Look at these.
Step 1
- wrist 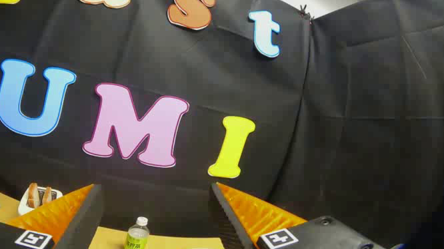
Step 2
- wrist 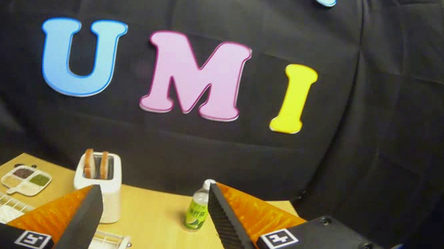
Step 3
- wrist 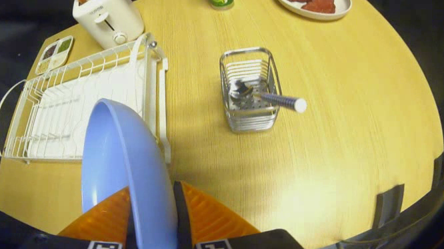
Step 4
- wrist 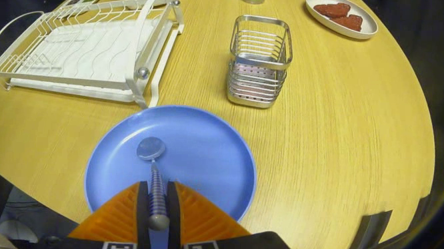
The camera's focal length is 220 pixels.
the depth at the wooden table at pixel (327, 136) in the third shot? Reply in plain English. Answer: The wooden table at pixel (327, 136) in the third shot sits about 30.6 centimetres away.
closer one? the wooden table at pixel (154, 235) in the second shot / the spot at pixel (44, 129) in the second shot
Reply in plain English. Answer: The wooden table at pixel (154, 235) in the second shot sits closer.
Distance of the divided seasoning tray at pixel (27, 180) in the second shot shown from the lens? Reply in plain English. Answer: Roughly 47.8 centimetres from the viewpoint.
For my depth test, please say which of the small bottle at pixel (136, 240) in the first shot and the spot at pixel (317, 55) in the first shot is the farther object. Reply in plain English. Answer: The spot at pixel (317, 55) in the first shot lies farther out.
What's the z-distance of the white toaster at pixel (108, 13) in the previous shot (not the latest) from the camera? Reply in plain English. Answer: I'd say 35.1 centimetres.
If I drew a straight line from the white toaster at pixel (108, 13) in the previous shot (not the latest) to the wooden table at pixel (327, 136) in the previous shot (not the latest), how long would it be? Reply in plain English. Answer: I'd say 48.6 centimetres.
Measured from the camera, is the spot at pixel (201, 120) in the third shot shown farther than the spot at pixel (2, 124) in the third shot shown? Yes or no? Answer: no
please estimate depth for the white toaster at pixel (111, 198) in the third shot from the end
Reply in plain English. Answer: The white toaster at pixel (111, 198) in the third shot from the end sits about 44.7 centimetres away.
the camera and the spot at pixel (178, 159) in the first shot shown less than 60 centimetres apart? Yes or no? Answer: no
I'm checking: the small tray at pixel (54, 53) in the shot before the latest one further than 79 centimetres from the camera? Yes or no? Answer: no
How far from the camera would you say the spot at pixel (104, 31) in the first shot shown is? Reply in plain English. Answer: Estimated at 61.9 centimetres.
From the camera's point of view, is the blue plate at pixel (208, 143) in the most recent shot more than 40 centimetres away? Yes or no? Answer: no
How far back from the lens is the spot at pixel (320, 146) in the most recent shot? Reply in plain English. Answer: Somewhere near 25.8 centimetres.
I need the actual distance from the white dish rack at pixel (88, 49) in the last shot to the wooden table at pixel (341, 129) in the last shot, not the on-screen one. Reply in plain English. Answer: Approximately 48.2 centimetres.
